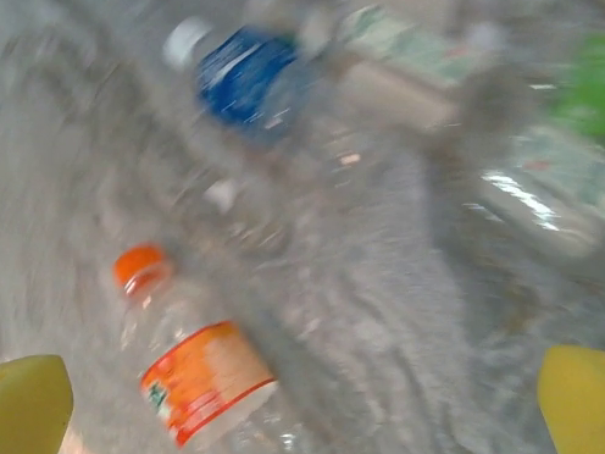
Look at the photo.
Prompt: To get the orange cap near <142, 258> out of the picture by the shortest sideways route, do I slide it right or left?
Response: left

Prompt: If this photo were turned upside down, which would then appear lower in it: the bottle near <222, 405> or the orange cap near <142, 258>?
Response: the orange cap

